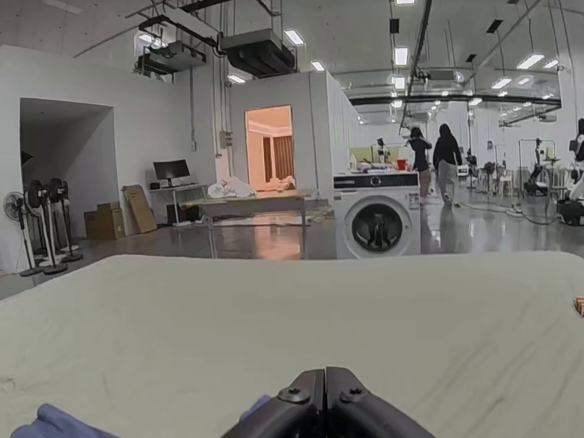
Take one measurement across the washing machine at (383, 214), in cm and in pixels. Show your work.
Physical size ~ 58.6 cm
Edges: (334, 216), (419, 213)
Size in pixels = sqrt((419 - 334)**2 + (216 - 213)**2) = 85 px
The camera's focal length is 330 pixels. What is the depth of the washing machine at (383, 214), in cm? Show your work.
Distance from the camera = focal length * physical size / size in pixels = 330 * 58.6 / 85 = 227.5 cm
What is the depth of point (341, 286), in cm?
93.8
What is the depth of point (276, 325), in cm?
70.8
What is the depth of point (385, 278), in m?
0.972
